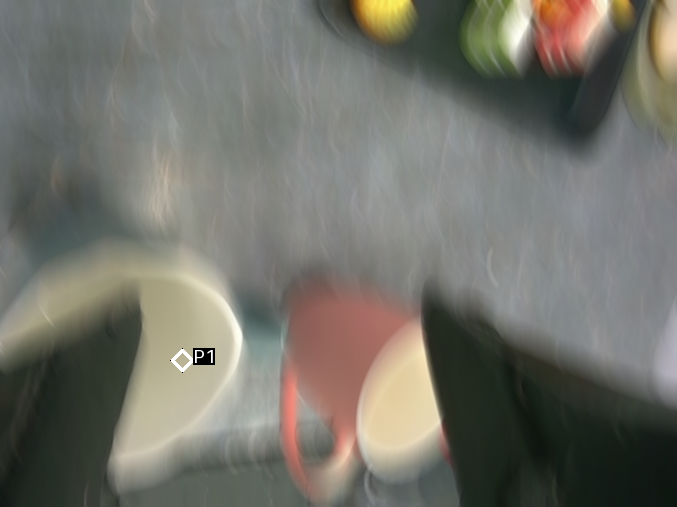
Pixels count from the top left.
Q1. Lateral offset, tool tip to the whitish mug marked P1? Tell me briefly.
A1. Looks like 1.5 inches to the left.

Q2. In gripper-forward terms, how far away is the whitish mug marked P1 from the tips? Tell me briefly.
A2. I'd say 0.3 inches.

